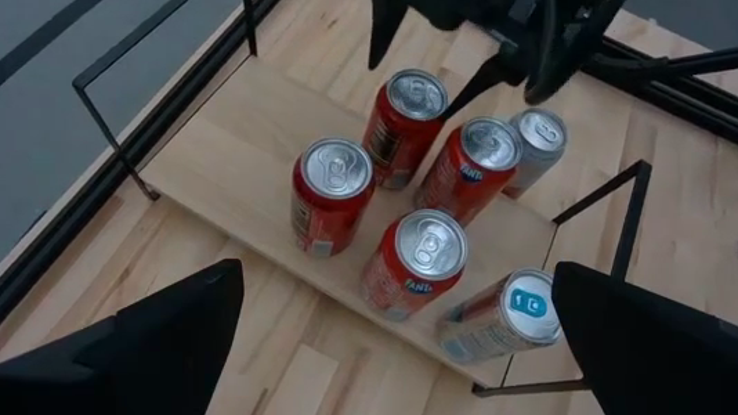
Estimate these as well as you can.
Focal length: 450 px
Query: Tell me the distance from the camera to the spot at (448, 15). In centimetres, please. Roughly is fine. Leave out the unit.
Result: 28
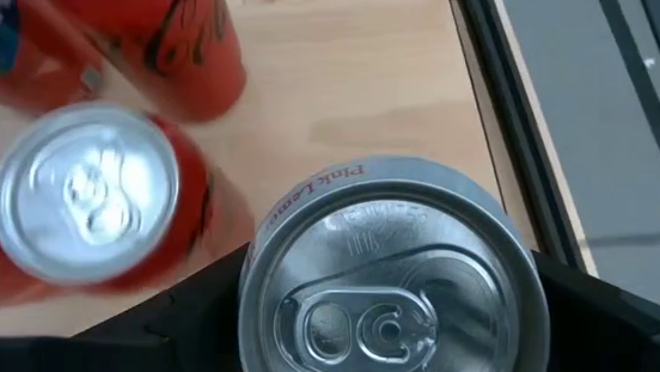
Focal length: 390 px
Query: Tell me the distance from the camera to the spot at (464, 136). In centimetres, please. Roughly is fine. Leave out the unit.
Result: 27
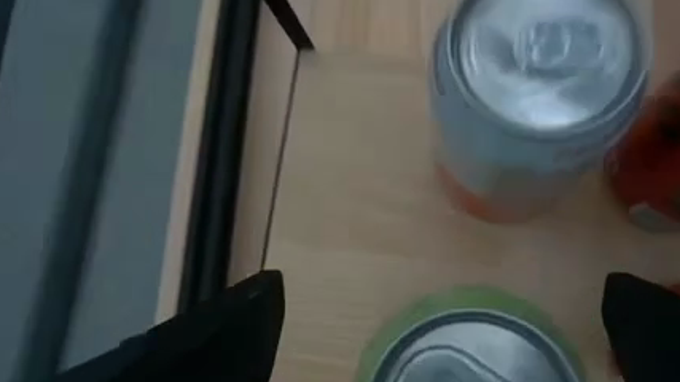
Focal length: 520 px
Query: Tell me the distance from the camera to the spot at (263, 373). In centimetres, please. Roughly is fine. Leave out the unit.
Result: 10
